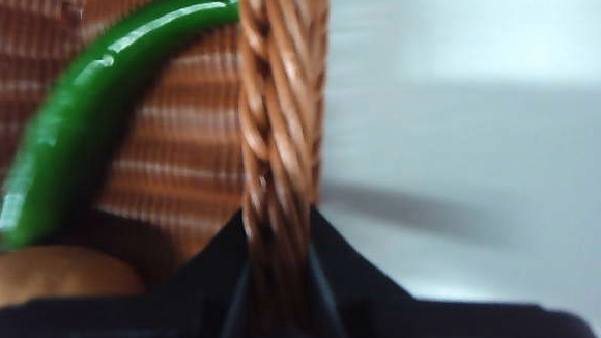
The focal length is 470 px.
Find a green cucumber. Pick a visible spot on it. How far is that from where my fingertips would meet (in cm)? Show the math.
Where the fingertips would meet: at (281, 230), depth ≈ 12.3 cm
Green cucumber: at (83, 130), depth ≈ 20.5 cm
Forward = object depth - fingertip depth = 20.5 - 12.3 = 8.2 cm
Right of the fingertips ≈ -8.6 cm
Down from the fingertips ≈ -2.4 cm
Total distance = √(forward² + right² + down²) = √(8.2² + (-8.6)² + (-2.4)²) = 12.1 cm
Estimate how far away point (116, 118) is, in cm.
21.7
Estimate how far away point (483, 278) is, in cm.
15.9
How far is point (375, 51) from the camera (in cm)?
18.6
